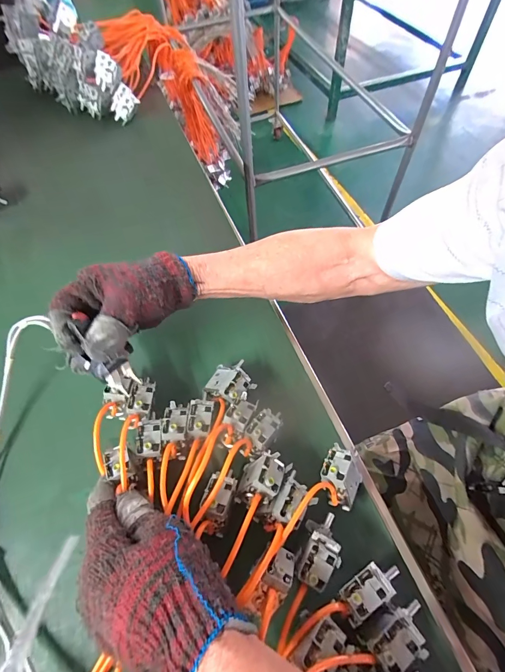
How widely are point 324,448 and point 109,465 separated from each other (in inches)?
8.67

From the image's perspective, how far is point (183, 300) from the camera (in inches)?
14.38

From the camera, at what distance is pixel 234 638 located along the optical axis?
0.658 feet

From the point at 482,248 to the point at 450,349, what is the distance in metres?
1.036

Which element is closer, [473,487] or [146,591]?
[146,591]

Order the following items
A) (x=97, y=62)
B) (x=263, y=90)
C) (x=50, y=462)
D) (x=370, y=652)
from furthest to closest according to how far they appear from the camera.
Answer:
(x=263, y=90) > (x=97, y=62) > (x=50, y=462) > (x=370, y=652)

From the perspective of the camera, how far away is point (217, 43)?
1785 millimetres

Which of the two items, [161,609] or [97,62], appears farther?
[97,62]

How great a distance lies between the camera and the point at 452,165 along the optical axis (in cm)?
190.6

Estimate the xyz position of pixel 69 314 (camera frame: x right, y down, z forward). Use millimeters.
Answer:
(-174, -20, 315)

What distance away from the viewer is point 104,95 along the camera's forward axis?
2.178 feet

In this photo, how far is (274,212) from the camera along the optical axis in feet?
4.718

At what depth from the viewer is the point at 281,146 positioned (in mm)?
1847

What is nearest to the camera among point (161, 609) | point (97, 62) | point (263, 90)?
point (161, 609)

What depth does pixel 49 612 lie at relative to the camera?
11.66 inches

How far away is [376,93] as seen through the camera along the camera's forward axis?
6.904 ft

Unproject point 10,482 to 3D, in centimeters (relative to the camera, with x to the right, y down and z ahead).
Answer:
(-25.4, 15.4, 34.9)

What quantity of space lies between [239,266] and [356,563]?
31.6cm

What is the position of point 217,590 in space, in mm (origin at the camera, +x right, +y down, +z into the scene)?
(-23, 168, 219)

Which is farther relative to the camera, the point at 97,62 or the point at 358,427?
the point at 358,427

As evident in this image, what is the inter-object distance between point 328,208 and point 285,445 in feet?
4.526

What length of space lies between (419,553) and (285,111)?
237.0cm

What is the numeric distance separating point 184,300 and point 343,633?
0.324 m
